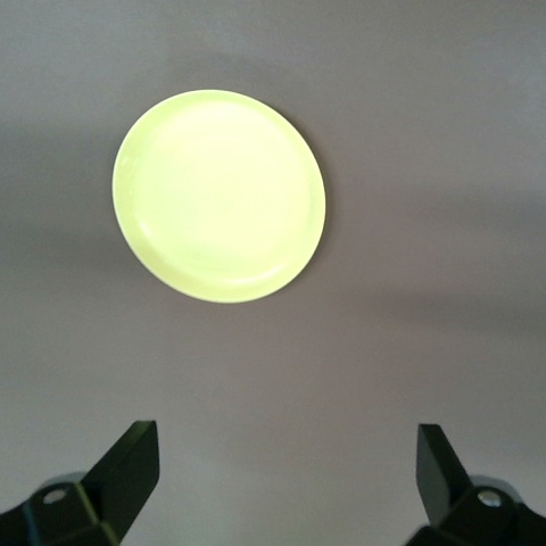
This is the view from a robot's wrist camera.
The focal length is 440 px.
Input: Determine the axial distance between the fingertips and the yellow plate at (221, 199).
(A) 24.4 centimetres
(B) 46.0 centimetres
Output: A
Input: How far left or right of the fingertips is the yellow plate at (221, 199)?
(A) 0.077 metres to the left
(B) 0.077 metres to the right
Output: A
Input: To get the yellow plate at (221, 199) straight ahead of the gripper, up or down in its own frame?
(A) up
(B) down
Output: A
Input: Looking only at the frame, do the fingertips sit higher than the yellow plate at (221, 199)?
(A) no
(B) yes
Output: A
